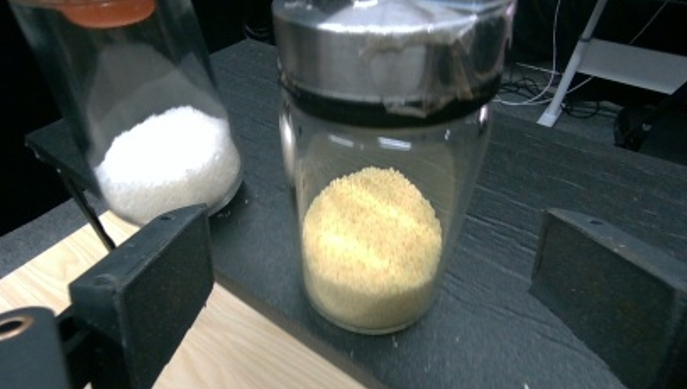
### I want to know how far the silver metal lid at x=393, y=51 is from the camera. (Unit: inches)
roughly 2.6 inches

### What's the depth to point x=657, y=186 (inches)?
roughly 7.8 inches

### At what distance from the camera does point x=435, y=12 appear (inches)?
roughly 2.8 inches

